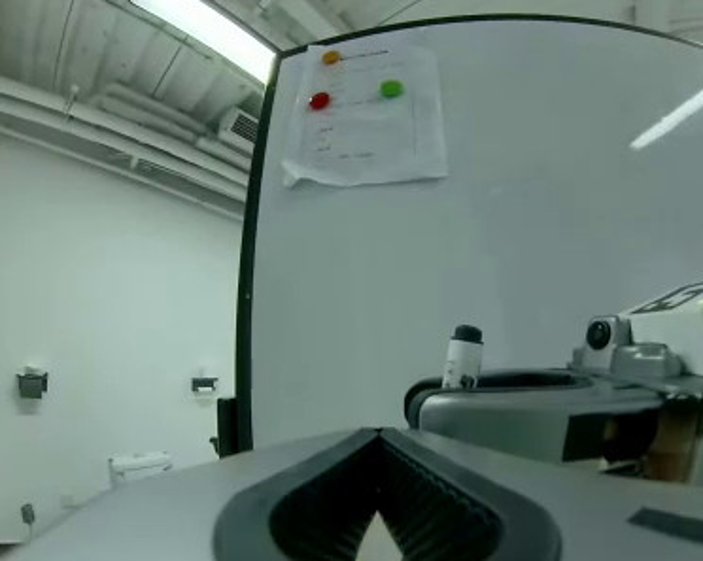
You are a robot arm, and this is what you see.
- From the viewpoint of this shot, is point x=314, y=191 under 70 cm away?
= yes
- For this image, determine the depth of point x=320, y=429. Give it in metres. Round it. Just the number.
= 0.26
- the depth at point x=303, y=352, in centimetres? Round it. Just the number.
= 28
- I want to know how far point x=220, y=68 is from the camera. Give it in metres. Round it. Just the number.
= 1.50
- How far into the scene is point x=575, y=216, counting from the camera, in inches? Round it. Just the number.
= 9
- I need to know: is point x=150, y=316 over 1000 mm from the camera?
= yes
